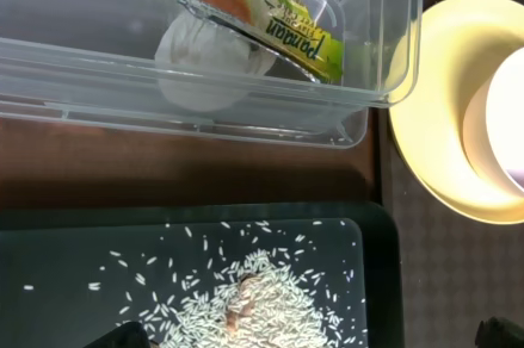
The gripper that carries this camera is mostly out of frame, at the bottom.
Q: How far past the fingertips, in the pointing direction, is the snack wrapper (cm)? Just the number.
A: 22.2
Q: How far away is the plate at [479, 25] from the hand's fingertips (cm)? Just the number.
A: 32.0
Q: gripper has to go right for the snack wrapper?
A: No.
